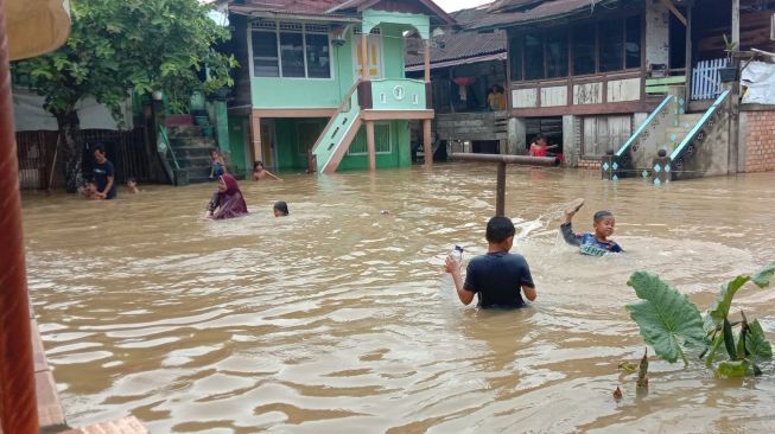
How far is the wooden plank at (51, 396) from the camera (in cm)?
294.1
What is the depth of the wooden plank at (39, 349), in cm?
349.4
